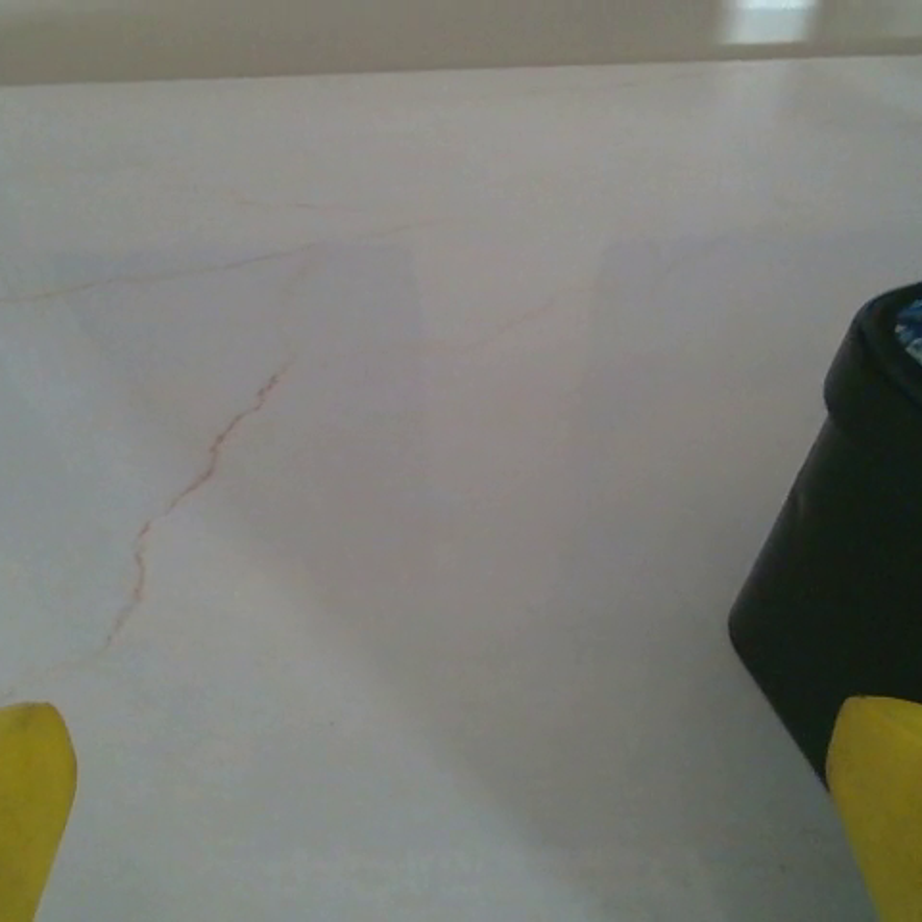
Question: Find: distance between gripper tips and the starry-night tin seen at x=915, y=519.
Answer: 2.8 inches from the fingertips.

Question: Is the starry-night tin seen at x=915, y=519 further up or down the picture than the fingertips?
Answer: In the picture, the starry-night tin seen at x=915, y=519 appears further up.

